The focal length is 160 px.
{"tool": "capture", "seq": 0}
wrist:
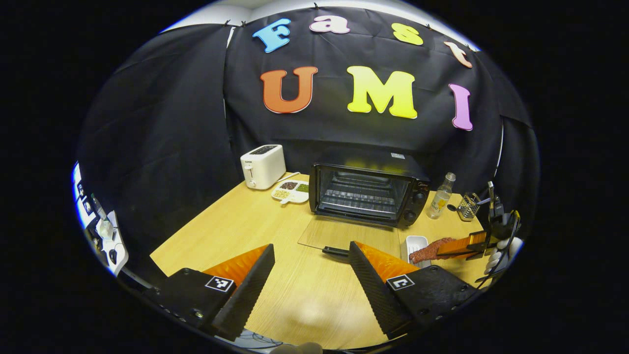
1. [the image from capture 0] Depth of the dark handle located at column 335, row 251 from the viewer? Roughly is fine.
Roughly 0.33 m
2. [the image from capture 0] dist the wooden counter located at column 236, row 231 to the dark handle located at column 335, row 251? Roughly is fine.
Roughly 0.30 m
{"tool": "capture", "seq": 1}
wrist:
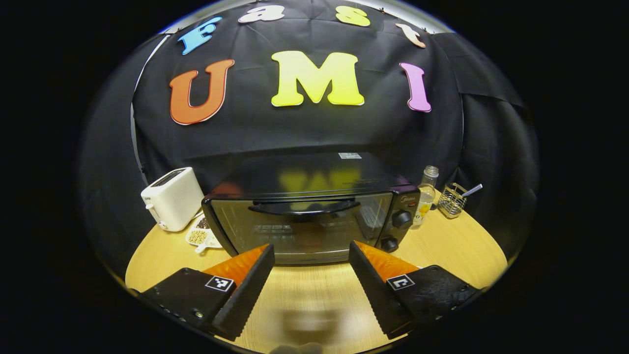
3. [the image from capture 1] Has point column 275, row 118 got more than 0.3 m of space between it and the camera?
Yes
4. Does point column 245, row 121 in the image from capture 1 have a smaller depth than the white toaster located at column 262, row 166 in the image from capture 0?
Yes
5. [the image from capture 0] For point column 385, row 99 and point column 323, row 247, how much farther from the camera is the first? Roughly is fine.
Roughly 0.20 m
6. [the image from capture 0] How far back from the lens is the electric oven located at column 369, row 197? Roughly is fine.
Roughly 0.50 m
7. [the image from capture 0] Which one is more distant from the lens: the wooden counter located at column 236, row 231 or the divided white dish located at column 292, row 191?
The divided white dish
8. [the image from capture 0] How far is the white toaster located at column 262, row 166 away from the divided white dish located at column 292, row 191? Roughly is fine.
Roughly 0.15 m
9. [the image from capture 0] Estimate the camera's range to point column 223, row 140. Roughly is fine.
Roughly 0.72 m
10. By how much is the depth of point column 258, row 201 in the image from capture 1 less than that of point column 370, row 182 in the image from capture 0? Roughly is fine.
0.39 m
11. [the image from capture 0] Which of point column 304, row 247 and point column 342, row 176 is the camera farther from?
Point column 342, row 176
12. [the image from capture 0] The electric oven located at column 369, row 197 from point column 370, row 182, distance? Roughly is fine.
Roughly 0.09 m
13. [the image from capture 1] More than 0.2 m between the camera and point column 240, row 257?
No
